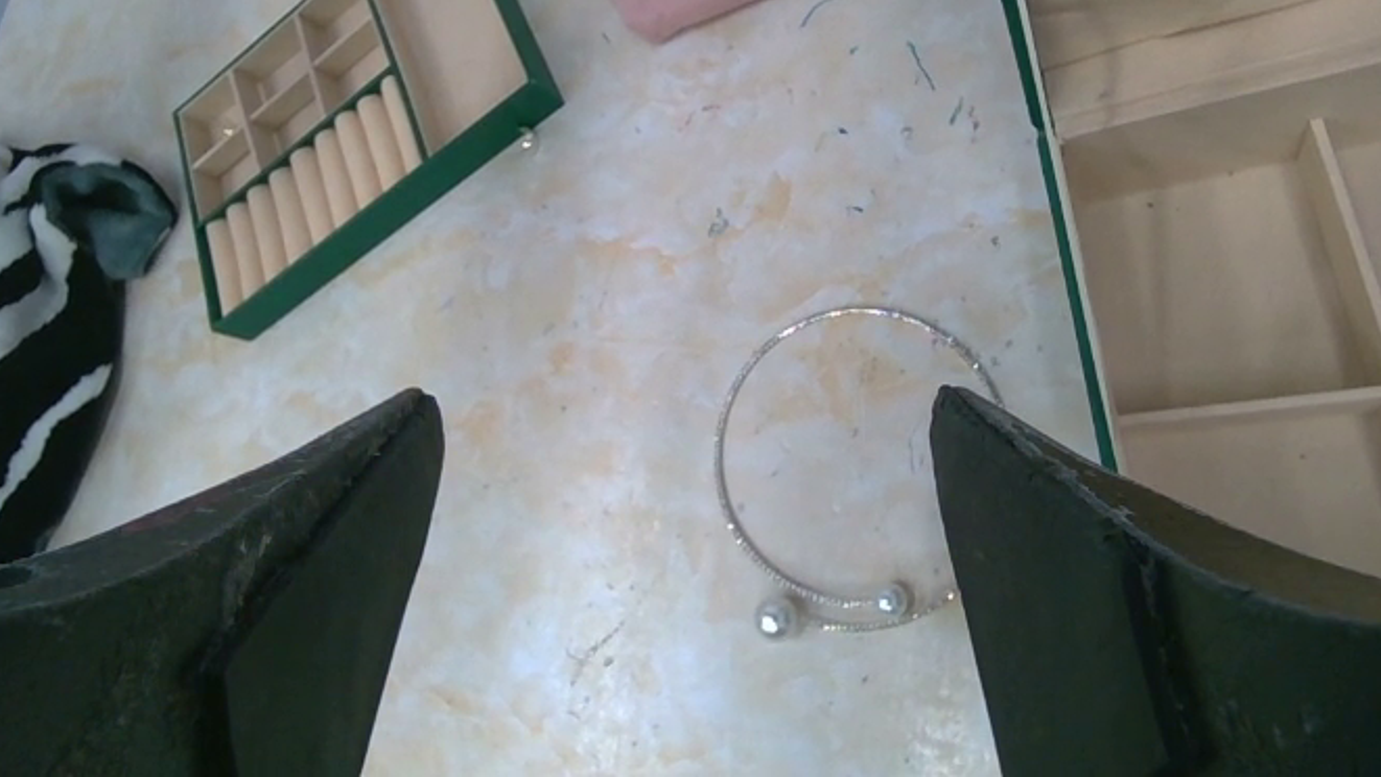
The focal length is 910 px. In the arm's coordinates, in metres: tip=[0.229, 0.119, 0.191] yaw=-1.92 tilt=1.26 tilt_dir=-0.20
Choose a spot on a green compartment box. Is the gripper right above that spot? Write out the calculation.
Green compartment box: at (391, 86)
Spot straight below the gripper: (926, 513)
Error right in the image ≈ -0.240 m
Error up in the image ≈ 0.215 m
Image right, in the arm's axes = (cos(yaw), sin(yaw)) = (cos(-1.92), sin(-1.92)) = (-0.342, -0.940)
Image up, in the arm's axes = (-sin(yaw), cos(yaw)) = (0.940, -0.342)
Move = error right · image right + error up · image up = -0.240 · (-0.342, -0.940) + 0.215 · (0.940, -0.342) = (0.284, 0.152) m
Target = tip + move = (0.229, 0.119) + (0.284, 0.152) = (0.513, 0.271) m
Length of the move = √(0.284² + 0.152²) = 0.322 m
Lined up (within 0.02 m)? 0.322 ≥ 0.02, so no
